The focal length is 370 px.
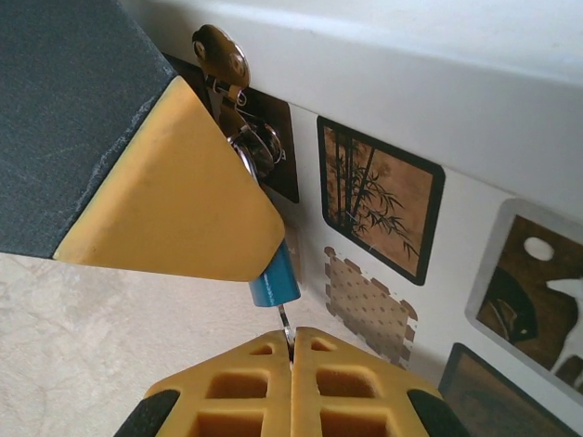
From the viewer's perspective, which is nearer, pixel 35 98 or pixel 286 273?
pixel 35 98

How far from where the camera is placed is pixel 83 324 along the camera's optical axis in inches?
8.70

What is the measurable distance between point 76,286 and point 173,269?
0.22 metres

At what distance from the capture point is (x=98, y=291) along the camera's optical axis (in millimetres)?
232

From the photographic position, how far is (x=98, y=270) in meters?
0.24

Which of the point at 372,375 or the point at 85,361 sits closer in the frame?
the point at 372,375

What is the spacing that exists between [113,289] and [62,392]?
2.35 inches

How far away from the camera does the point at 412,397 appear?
0.06 meters

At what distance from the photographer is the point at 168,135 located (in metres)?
0.06

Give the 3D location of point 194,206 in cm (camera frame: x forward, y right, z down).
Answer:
(6.5, -1.7, -0.2)

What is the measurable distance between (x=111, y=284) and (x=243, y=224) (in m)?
0.19

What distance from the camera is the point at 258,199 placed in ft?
0.25

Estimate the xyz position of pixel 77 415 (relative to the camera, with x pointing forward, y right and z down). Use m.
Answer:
(0.187, -0.110, 0.101)

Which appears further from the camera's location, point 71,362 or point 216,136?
point 71,362

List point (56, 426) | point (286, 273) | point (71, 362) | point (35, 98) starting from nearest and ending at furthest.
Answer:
point (35, 98)
point (286, 273)
point (56, 426)
point (71, 362)

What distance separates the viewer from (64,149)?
5.6 centimetres

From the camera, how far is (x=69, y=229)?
5.6 cm

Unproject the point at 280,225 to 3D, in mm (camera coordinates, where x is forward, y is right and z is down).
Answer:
(84, -2, 2)

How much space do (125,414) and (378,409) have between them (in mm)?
164

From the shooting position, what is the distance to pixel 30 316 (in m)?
0.24

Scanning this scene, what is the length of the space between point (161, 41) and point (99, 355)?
182 mm

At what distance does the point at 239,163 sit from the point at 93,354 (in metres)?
0.19

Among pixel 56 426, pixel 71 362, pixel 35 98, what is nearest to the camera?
pixel 35 98
